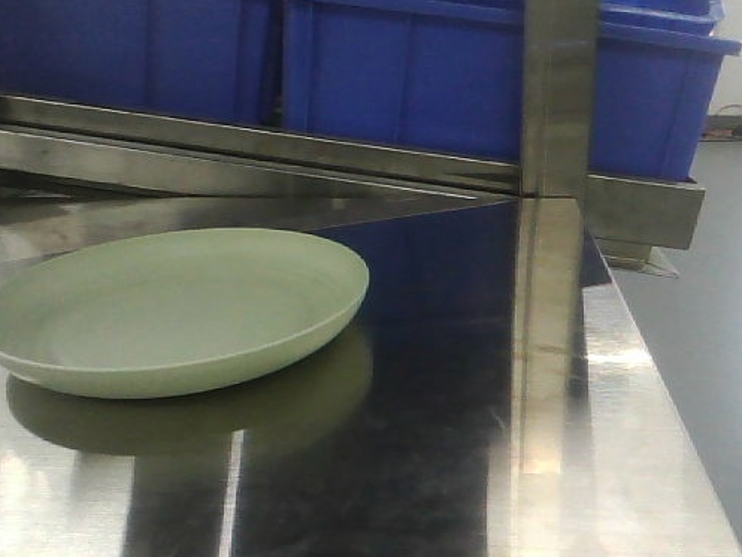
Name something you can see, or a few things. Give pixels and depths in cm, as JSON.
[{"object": "stainless steel shelf post", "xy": [560, 11], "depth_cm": 67.2}, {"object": "stainless steel shelf rail", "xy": [39, 176], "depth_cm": 83.5}]
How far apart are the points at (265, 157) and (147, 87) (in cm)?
18.9
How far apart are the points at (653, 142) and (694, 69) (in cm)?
8.3
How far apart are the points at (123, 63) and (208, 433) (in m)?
0.64
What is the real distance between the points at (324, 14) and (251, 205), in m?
0.21
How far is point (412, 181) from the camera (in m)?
0.79
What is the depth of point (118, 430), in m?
0.37
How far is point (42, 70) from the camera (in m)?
0.84
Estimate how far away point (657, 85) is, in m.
0.78
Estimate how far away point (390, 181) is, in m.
0.79
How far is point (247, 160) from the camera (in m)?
0.79
